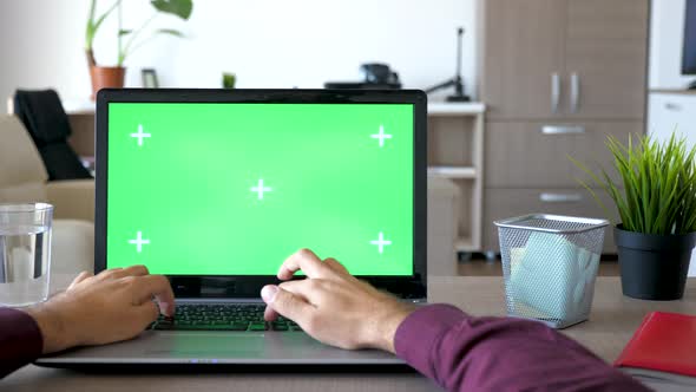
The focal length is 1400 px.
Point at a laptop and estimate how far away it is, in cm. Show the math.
Position in the image: (253, 210)
Edge pixels: (97, 253), (422, 164)
Apparent size = √((422 - 97)² + (253 - 164)²) = 337 px
Physical size ≈ 38.4 cm
Distance = focal length · physical size / apparent size = 1400 · 38.4 / 337 = 159.5 cm
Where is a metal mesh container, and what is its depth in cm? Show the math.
Position in the image: (550, 266)
Edge pixels: (550, 215), (551, 326)
Apparent size = √((551 - 550)² + (326 - 215)²) = 111 px
Physical size ≈ 12.0 cm
Distance = focal length · physical size / apparent size = 1400 · 12.0 / 111 = 151.4 cm
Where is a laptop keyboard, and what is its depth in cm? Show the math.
Position in the image: (222, 319)
Edge pixels: (155, 321), (301, 328)
Apparent size = √((301 - 155)² + (328 - 321)²) = 146 px
Physical size ≈ 15.8 cm
Distance = focal length · physical size / apparent size = 1400 · 15.8 / 146 = 151.5 cm
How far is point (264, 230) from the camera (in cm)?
160.4
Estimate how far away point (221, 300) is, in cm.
159.6
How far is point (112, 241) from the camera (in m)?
1.60
